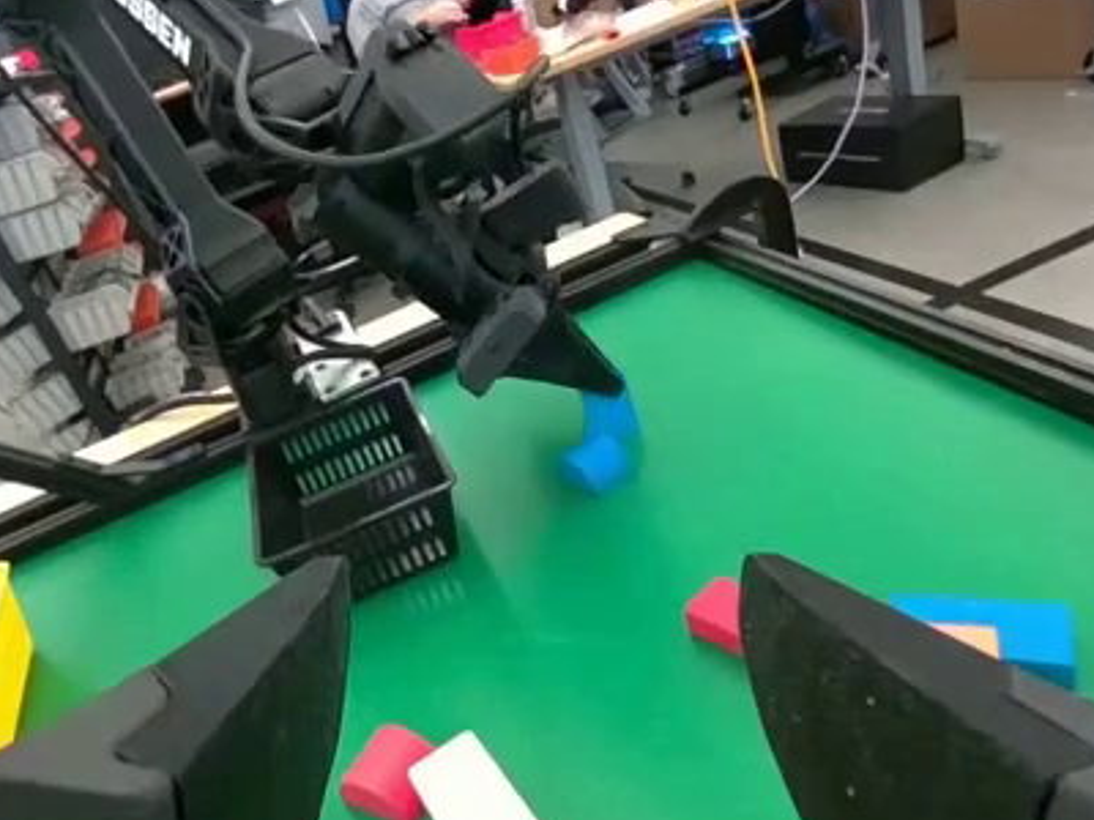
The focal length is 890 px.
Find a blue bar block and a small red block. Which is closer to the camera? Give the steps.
Blue bar block: at (1037, 638), depth ≈ 29.8 cm
Small red block: at (381, 794), depth ≈ 34.1 cm
Depths: 29.8 < 34.1
Closer to the camera: blue bar block
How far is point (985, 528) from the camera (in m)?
0.369
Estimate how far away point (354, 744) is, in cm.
38.8
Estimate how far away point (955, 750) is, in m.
0.066
